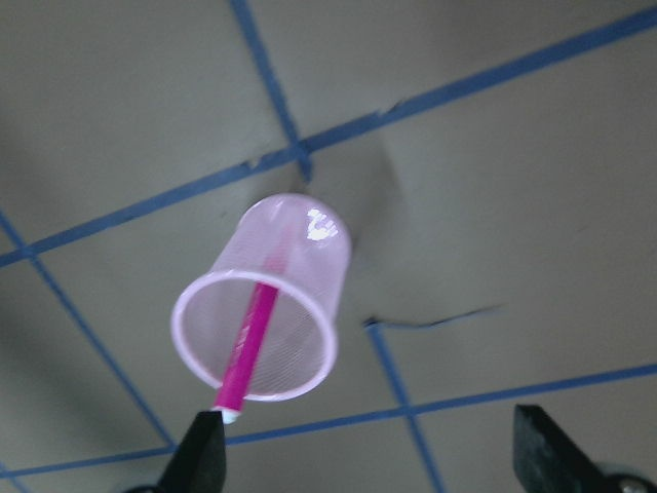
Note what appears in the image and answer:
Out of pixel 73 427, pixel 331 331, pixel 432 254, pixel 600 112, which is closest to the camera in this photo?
pixel 331 331

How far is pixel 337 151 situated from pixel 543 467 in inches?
9.05

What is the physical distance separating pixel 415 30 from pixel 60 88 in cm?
22.9

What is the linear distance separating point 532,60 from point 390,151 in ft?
0.320

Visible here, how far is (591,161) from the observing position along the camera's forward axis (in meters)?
0.303

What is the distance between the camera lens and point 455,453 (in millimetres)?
425

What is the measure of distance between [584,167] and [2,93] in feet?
1.258

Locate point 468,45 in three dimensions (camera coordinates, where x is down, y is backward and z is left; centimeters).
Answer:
(-11.8, -27.9, -8.1)

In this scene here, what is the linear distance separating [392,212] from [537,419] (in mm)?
210

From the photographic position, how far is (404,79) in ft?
0.953

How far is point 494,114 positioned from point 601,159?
0.075 m

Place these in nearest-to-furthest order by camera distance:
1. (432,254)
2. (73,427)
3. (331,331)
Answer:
(331,331)
(432,254)
(73,427)

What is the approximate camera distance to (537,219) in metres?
0.323

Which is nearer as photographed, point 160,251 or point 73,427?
point 160,251

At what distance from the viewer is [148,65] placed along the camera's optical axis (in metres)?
0.298

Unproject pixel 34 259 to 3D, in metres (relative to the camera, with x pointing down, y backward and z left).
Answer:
(0.010, -0.369, 0.230)

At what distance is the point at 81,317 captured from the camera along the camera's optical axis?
391mm

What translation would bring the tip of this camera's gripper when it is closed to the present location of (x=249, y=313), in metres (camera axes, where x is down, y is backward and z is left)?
(-0.018, -0.119, 0.059)

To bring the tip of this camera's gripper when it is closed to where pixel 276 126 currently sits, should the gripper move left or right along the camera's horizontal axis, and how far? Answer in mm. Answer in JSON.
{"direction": "left", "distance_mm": 47}

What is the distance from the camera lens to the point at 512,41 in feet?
0.907

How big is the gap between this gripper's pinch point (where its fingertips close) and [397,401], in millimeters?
258

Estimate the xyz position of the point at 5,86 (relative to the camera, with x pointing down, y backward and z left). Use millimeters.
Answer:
(-105, -312, 214)

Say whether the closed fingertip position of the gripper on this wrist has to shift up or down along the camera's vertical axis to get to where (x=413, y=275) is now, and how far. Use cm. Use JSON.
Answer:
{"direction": "up", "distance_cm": 3.6}

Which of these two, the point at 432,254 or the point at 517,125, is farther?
the point at 432,254

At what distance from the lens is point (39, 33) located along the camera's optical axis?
295 millimetres

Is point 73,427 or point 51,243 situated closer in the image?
point 51,243

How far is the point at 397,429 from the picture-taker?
0.417m
